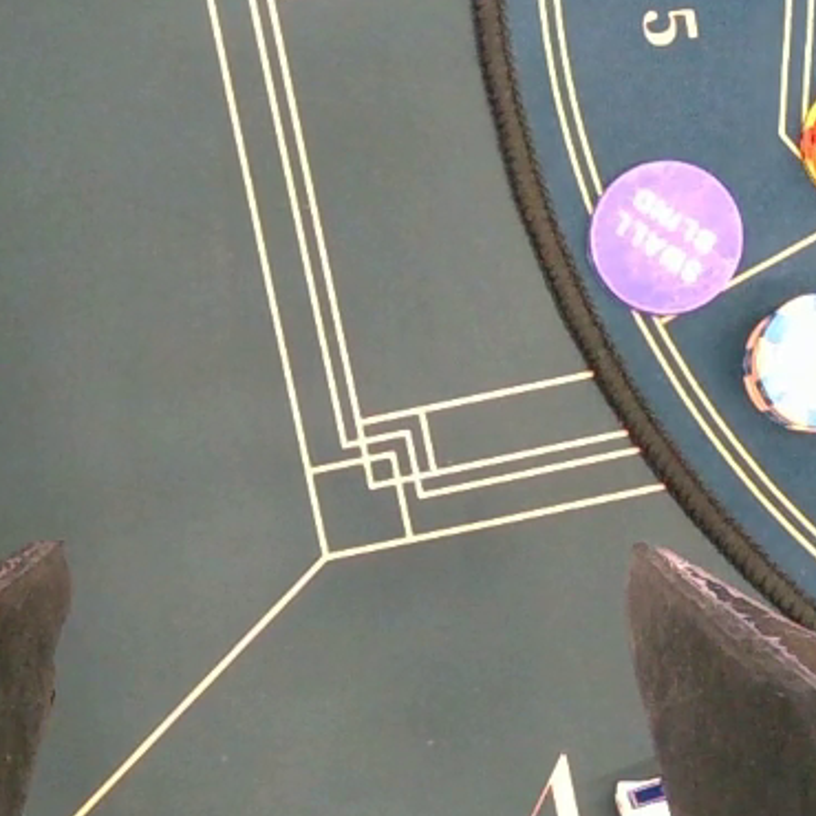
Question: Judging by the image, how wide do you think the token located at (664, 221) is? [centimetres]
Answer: The token located at (664, 221) measures 4.7 centimeters across.

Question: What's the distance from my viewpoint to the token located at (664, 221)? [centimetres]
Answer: The distance from the camera to the token located at (664, 221) is 29.4 centimeters.

